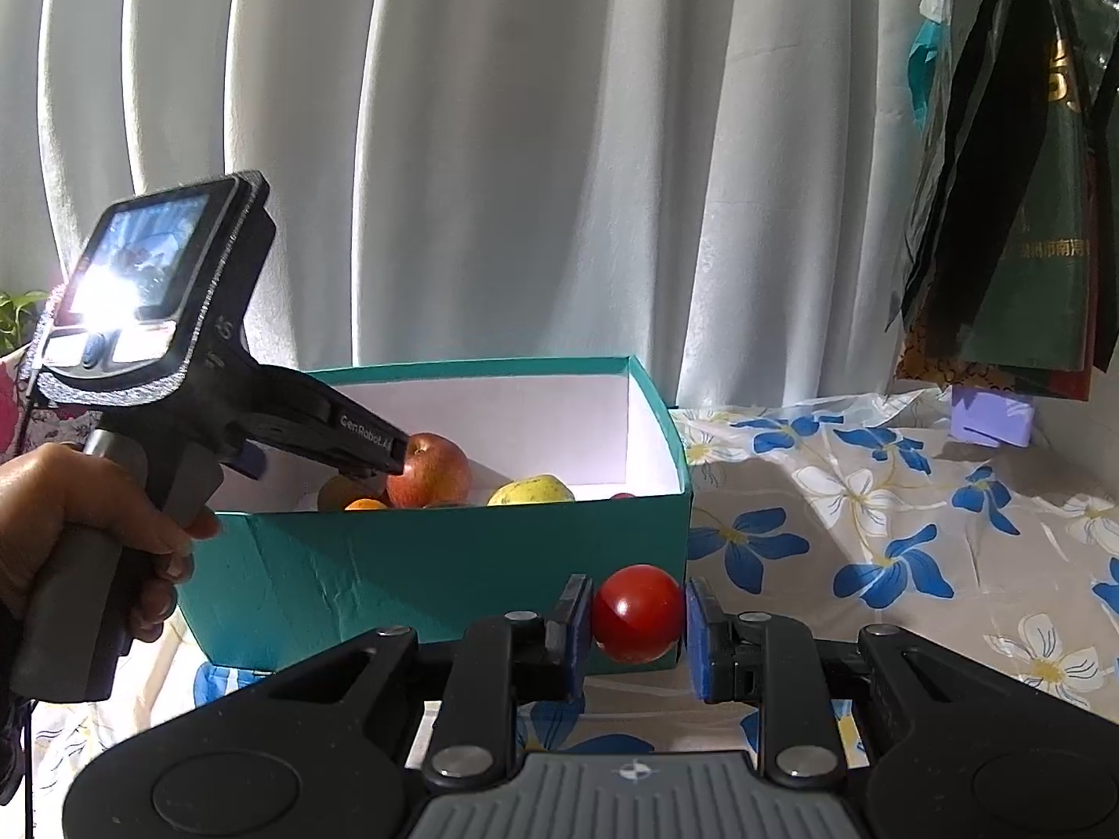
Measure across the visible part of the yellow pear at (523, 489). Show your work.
Physical size ≈ 4.5 cm
Opposite edges: (496, 491), (567, 487)
Size in the image = √((567 - 496)² + (491 - 487)²) = 71 px
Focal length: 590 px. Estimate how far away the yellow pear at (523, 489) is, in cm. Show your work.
Depth = focal length · physical size / size in the image = 590 · 4.5 / 71 = 37.4 cm
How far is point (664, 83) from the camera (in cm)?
46.3
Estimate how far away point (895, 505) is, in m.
0.45
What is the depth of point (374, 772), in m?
0.05
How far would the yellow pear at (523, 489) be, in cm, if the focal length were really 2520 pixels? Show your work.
Depth = focal length · physical size / size in the image = 2520 · 4.5 / 71 = 159.7 cm
